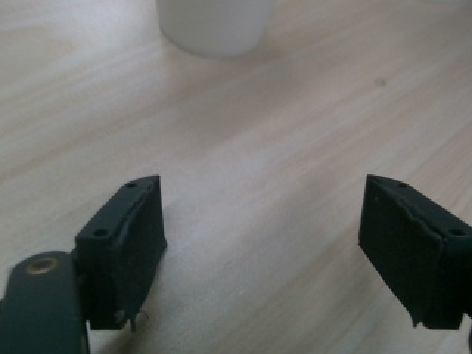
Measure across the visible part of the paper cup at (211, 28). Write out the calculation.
Physical span ~ 5.1 cm
Endpoints: (161, 28), (266, 28)
Span in the image = 266 - 161 = 105 px
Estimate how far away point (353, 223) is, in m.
0.124
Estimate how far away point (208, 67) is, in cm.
15.4
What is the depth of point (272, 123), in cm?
14.3
